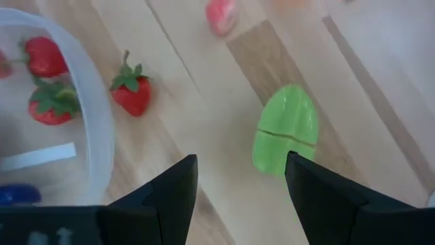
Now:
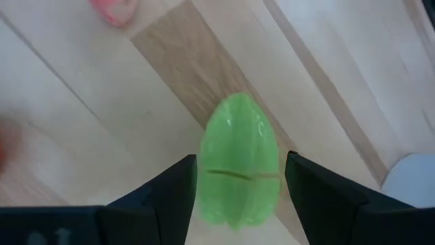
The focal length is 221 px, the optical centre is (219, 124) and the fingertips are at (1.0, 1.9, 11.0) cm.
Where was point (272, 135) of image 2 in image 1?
[313, 114]
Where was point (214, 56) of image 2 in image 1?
[279, 57]
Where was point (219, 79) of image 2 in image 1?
[281, 74]
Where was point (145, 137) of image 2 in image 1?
[223, 106]
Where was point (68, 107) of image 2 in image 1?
[182, 79]
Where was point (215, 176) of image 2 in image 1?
[265, 135]
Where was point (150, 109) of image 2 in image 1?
[230, 88]
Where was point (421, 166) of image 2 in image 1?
out of view
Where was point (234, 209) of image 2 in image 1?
[276, 159]
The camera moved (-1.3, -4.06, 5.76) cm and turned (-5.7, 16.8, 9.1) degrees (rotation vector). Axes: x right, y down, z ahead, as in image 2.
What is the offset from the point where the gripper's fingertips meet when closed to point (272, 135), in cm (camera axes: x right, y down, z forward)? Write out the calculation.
Match in image 1: (313, 114)
Lens distortion: small
Without the rotation = (313, 114) rotated by (5.7, -16.8, -9.1) degrees = (240, 84)
Disparity in y = 84 - 135 = -51 px
Pixels from centre = 84 - 124 = -40 px
Depth = (focal length * move down - pixels from centre * move ahead) / disparity = (221 * (-4.06) - (-40) * 5.76) / (-51) = (-897.26 - (-230.4)) / (-51) = -666.86 / (-51) = 13.1 cm
Right of the camera = (x - centre x) * depth / focal length = (272 - 219) * 13.1 / 221 = 3.1 cm
Down from the camera = (y - centre y) * depth / focal length = (135 - 124) * 13.1 / 221 = 0.7 cm
From the fingertips = (right, down, depth) - fingertips = (3.1, 0.7, 13.1) - (1.0, 1.9, 11.0) = (2.1, -1.2, 2.1) cm
Between the fingers? no
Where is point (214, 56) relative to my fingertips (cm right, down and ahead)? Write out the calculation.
Match in image 1: (279, 57)
Lens distortion: small
Without the rotation = (279, 57) rotated by (5.7, -16.8, -9.1) degrees = (201, 31)
Disparity in y = 31 - 56 = -25 px
Pixels from centre = 31 - 124 = -93 px
Depth = (focal length * move down - pixels from centre * move ahead) / disparity = (221 * (-4.06) - (-93) * 5.76) / (-25) = (-897.26 - (-535.68)) / (-25) = -361.58 / (-25) = 14.5 cm
Right of the camera = (x - centre x) * depth / focal length = (214 - 219) * 14.5 / 221 = -0.3 cm
Down from the camera = (y - centre y) * depth / focal length = (56 - 124) * 14.5 / 221 = -4.5 cm
From the fingertips = (right, down, depth) - fingertips = (-0.3, -4.5, 14.5) - (1.0, 1.9, 11.0) = (-1.3, -6.4, 3.5) cm
Between the fingers? no
